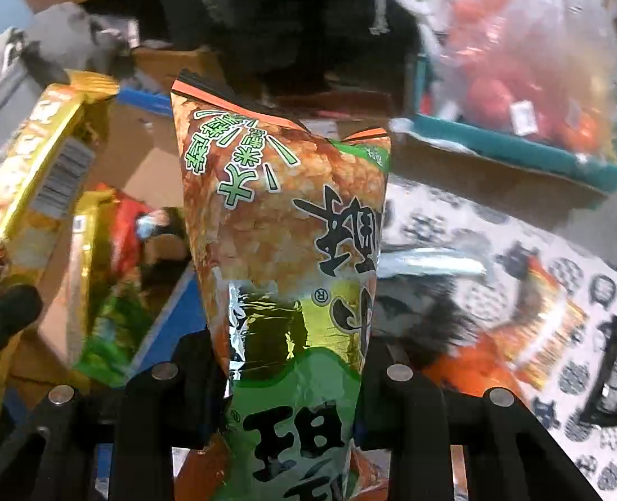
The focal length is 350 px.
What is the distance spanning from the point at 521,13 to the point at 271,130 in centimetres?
36.2

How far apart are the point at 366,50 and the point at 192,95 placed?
50.8 cm

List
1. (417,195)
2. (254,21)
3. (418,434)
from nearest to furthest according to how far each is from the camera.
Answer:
(418,434) < (417,195) < (254,21)

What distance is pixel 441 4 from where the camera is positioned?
14.29 inches

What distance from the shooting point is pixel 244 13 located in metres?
0.41

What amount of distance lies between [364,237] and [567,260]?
29.6 centimetres

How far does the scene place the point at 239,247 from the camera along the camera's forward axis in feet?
0.26

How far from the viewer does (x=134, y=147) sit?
36.7cm

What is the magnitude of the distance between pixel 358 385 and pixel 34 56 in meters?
0.91

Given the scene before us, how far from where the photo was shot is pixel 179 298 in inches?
7.75

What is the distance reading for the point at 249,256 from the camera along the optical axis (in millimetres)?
79

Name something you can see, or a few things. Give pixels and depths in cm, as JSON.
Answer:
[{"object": "teal bin", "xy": [522, 150], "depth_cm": 36.6}, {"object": "orange snack bag", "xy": [539, 330], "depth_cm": 22.2}, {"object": "box", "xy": [139, 161], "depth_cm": 38.3}, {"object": "yellow packet", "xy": [26, 189], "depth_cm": 10.0}]

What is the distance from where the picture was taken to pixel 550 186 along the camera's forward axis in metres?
0.41

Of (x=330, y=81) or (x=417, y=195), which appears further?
(x=330, y=81)

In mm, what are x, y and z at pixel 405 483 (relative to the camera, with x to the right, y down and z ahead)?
(18, 42, 50)

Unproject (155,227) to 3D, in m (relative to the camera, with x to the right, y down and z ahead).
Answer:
(-0.123, -0.017, 0.260)

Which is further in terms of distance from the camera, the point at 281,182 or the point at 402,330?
the point at 402,330

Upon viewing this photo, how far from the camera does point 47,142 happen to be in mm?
102
